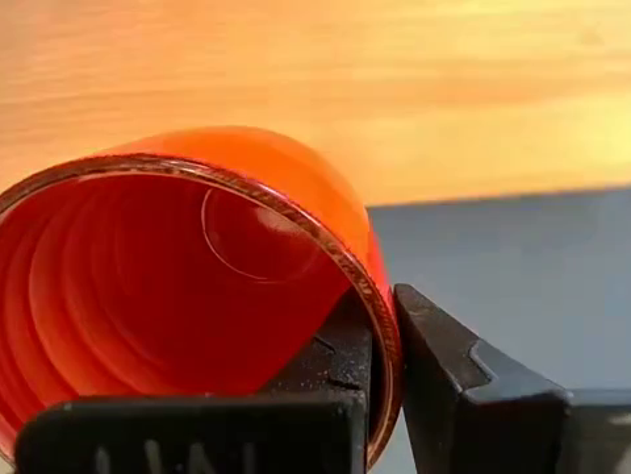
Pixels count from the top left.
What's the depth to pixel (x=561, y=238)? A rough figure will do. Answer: About 0.24 metres
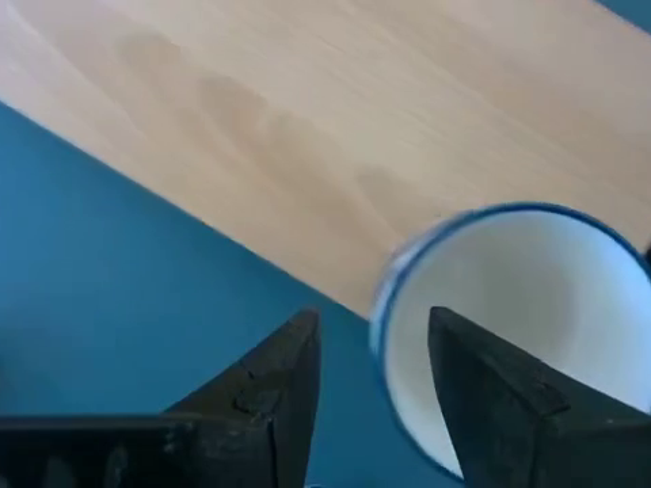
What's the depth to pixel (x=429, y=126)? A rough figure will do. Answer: About 0.22 metres
